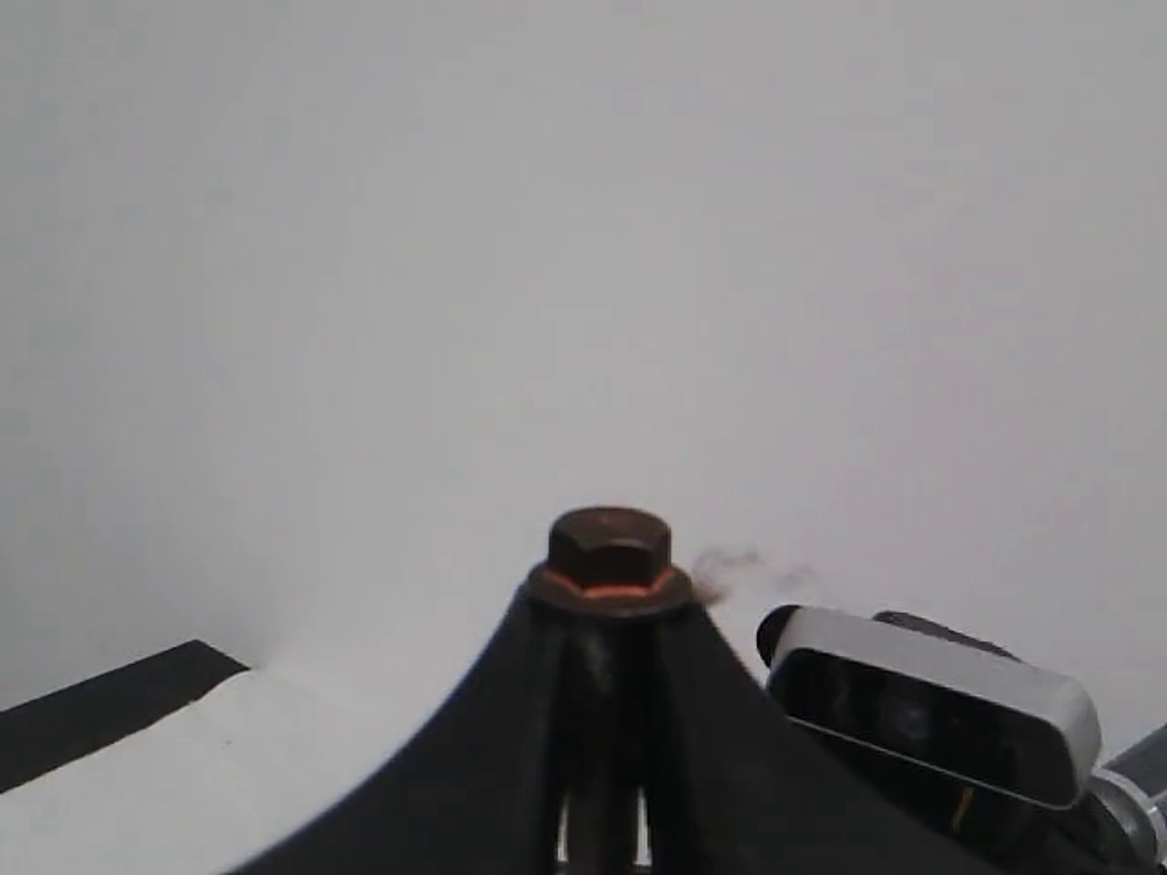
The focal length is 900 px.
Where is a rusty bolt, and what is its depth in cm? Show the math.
Position in the image: (602, 545)
Opposite edges: (549, 547), (670, 547)
Size in pixels = 670 − 549 = 121 px
Physical size ≈ 1.5 cm
Depth = focal length × physical size ÷ size in pixels = 900 × 1.5 ÷ 121 = 11.2 cm
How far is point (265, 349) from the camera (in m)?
0.772
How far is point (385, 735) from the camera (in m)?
0.793
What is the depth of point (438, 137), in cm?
69.8
